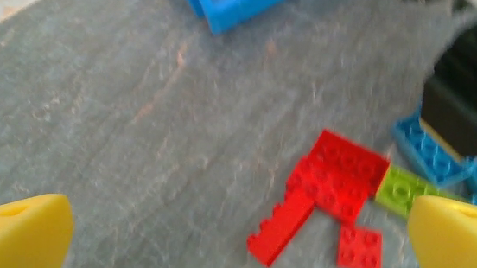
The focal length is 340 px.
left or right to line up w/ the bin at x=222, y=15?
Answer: left
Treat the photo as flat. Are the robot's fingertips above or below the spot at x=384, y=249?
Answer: above
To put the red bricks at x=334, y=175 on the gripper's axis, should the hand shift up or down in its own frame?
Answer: down
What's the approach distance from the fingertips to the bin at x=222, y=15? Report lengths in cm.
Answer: 31.4 cm
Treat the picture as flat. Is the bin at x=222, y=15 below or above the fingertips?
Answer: above
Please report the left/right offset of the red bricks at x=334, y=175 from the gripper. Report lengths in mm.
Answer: 83 mm to the right
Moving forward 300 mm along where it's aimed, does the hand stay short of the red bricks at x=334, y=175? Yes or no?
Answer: no
